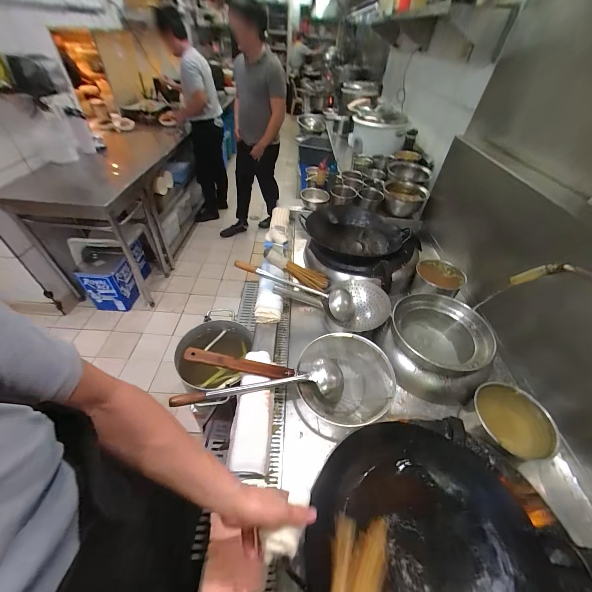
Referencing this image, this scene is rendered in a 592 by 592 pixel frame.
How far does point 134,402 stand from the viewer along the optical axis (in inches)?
14.76

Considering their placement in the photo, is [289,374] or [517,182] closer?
[289,374]

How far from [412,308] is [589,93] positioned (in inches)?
53.54

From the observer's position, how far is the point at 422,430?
60.8 cm

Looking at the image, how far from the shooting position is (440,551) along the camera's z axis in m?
0.534

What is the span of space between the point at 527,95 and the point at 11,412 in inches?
79.83

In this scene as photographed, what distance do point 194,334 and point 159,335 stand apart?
87.5 cm

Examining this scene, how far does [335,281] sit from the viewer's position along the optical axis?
44.40 inches

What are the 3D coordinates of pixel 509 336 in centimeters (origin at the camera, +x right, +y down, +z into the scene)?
(83.3, 15.8, 102.1)

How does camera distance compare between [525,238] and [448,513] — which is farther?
[525,238]

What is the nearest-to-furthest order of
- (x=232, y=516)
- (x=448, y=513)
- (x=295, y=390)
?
(x=232, y=516) < (x=448, y=513) < (x=295, y=390)

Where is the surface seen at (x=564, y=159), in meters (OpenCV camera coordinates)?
(1.459, -0.739, 1.421)

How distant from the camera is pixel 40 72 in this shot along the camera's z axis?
1342 millimetres

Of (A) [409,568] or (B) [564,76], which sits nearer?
(A) [409,568]

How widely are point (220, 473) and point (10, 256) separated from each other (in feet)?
6.065

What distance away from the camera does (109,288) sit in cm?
168.6

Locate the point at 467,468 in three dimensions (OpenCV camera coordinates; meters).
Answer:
(0.388, 0.390, 0.592)

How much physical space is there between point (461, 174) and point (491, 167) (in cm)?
12.8

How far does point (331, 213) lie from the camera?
1346 millimetres

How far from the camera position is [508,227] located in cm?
131.2

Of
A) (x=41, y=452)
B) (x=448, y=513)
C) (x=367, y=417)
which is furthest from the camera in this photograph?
(x=367, y=417)

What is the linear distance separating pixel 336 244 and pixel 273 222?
34.8cm

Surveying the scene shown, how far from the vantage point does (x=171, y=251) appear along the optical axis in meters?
2.164
